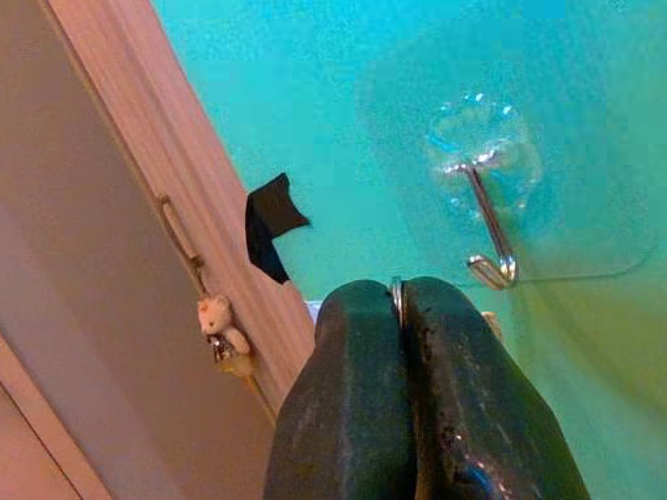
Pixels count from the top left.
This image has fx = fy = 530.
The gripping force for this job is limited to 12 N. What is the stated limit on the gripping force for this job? The gripping force is limited to 12 N.
What is the Euclidean distance between the spot at pixel (530, 389) and the point near (486, 216) in cm? Leave out the unit. 5.3
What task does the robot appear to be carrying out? Hanging a ring on a hook
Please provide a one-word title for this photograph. Hanging
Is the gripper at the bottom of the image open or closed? Closed, or nearly so
